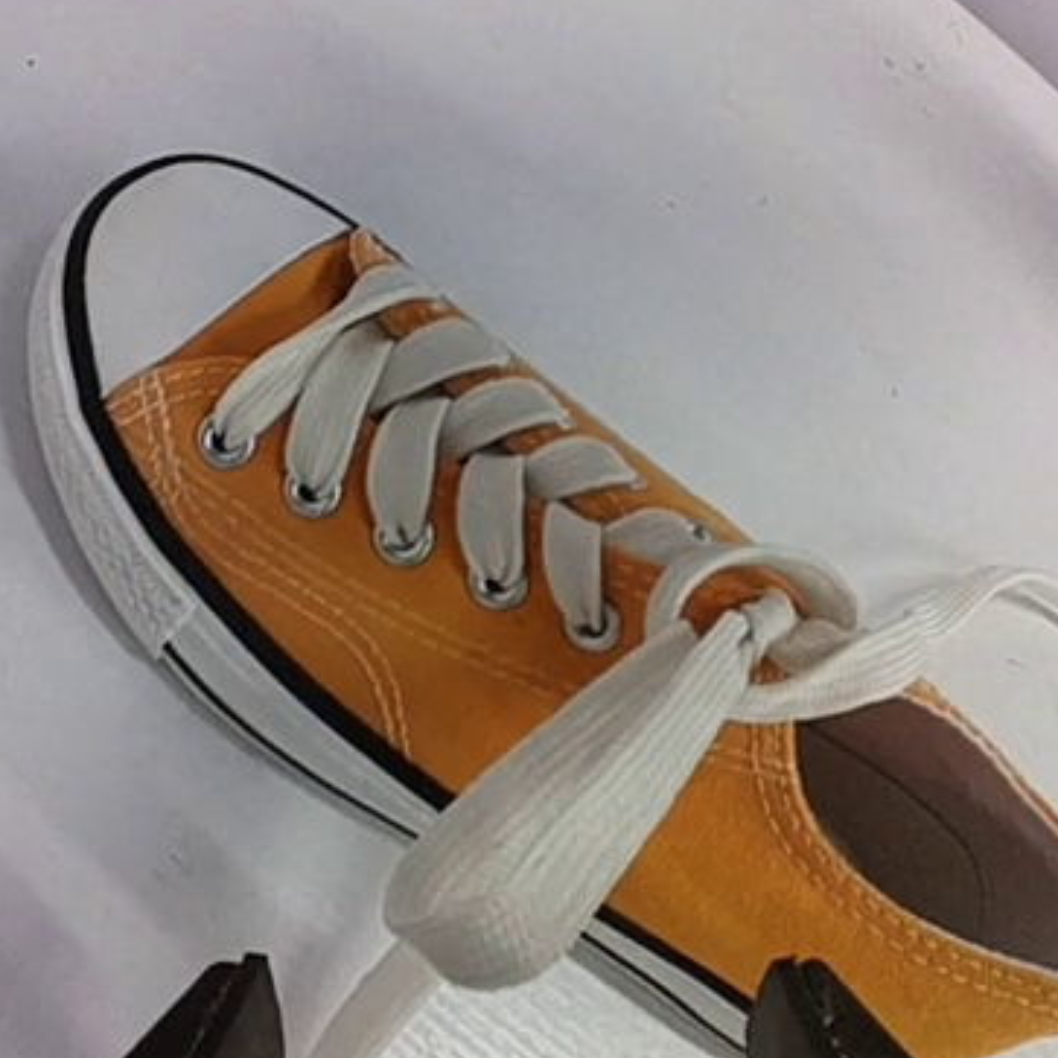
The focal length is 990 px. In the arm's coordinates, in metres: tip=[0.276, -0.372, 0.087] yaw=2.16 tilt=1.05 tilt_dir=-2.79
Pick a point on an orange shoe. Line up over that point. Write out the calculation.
Orange shoe: pixel (394, 555)
Where the gripper would land: (530, 1002)
Offset right in the image ≈ -0.008 m
Offset up in the image ≈ 0.071 m
Image right, in the arm's axes = (cos(yaw), sin(yaw)) = (cos(2.16), sin(2.16)) = (-0.556, 0.831)
Image up, in the arm's axes = (-sin(yaw), cos(yaw)) = (-0.831, -0.556)
Move = offset right · image right + offset up · image up = -0.008 · (-0.556, 0.831) + 0.071 · (-0.831, -0.556) = (-0.055, -0.046) m
Goal = tip + move = (0.276, -0.372) + (-0.055, -0.046) = (0.221, -0.418) m
Length of the move = √((-0.055)² + (-0.046)²) = 0.072 m
Lined up already (within 0.02 m)? 0.072 ≥ 0.02, so no
